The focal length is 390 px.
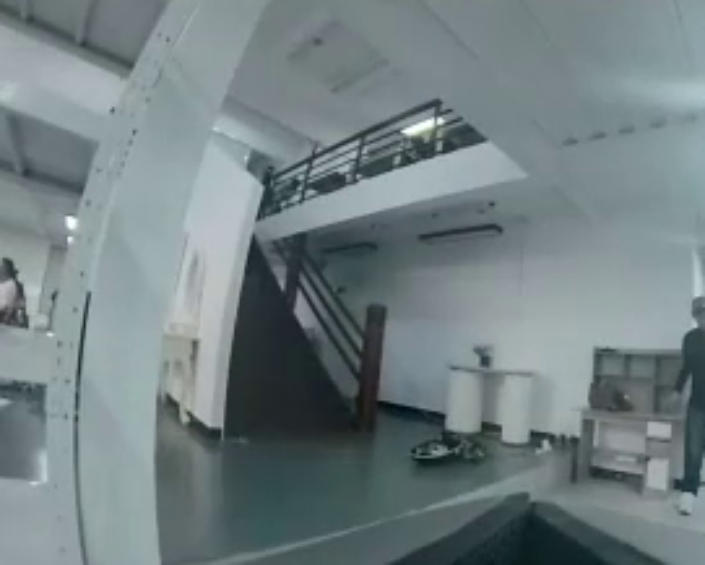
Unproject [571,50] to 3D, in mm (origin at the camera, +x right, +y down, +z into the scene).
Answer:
(1130, -1395, 1849)

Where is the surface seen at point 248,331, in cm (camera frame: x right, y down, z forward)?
(-118.4, 54.4, 476.5)

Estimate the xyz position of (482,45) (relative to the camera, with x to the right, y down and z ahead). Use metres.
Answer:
(0.655, -1.430, 2.082)

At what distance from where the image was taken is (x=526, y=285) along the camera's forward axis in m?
4.124

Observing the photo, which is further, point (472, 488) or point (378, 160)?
point (378, 160)

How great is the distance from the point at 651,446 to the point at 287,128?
333.54 inches

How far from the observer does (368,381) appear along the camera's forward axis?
163.05 inches

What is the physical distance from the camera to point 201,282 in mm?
4020

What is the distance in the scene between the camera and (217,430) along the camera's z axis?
3325 millimetres

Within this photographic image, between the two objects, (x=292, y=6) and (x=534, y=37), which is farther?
(x=292, y=6)

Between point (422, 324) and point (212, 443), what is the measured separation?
2.988 metres

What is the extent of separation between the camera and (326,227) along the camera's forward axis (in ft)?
18.644

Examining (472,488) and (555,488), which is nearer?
(472,488)

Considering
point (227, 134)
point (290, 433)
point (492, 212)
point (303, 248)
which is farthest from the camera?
point (227, 134)

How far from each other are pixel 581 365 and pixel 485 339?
1.250 metres

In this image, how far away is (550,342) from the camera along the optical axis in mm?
3744

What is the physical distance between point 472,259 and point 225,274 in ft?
9.328

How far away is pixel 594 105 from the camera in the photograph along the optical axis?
7.242 ft

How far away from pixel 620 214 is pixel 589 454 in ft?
8.388

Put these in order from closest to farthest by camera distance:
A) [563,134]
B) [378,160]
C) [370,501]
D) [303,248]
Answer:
[370,501]
[563,134]
[378,160]
[303,248]

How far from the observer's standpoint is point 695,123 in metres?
1.912

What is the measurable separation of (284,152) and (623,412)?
7711 mm

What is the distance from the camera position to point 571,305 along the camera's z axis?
3.645 metres
